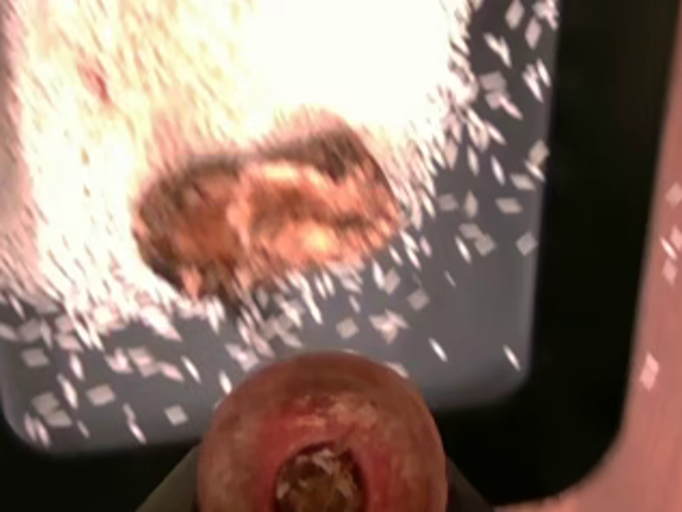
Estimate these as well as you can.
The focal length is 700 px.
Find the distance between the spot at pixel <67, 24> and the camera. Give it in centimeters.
17.3
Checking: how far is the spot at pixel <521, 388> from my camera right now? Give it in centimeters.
23.9
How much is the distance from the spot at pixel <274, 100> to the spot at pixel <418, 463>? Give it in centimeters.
13.4
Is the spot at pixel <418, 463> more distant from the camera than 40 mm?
yes
